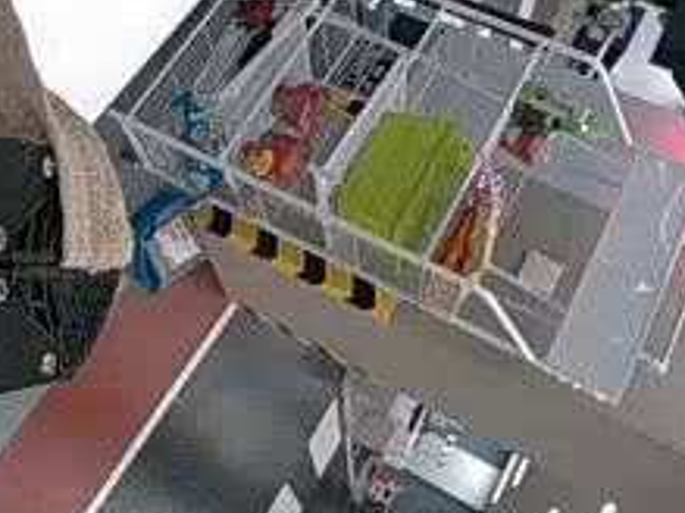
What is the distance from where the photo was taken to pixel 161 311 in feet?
8.515

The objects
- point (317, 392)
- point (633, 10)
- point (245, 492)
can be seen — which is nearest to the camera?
point (245, 492)

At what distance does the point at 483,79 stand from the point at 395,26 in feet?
1.888

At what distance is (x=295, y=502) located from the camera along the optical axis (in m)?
7.174

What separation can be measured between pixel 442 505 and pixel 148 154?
13193 mm

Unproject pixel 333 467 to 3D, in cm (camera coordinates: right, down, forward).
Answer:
(-11.9, 267.1, 857.5)

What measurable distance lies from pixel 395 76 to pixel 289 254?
2.244 ft

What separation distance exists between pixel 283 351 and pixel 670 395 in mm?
2721

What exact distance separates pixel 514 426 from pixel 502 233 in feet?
2.430

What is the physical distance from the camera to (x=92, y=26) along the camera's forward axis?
0.456 m

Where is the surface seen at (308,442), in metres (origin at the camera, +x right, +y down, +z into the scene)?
(-0.325, 1.760, 6.414)

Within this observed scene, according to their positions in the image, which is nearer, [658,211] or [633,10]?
[658,211]

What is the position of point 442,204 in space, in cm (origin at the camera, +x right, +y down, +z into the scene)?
(26.2, -13.5, 178.1)

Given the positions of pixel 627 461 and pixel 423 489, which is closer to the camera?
pixel 627 461

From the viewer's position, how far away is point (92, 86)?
0.481 m

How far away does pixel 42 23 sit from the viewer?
41.8cm

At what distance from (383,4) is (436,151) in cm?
131.4

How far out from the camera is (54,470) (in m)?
2.395

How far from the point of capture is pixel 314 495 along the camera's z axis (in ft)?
26.502

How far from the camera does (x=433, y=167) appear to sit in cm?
162.9

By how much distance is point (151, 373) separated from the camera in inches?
108.69

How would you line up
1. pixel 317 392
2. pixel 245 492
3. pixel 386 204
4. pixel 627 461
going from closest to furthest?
1. pixel 386 204
2. pixel 627 461
3. pixel 245 492
4. pixel 317 392
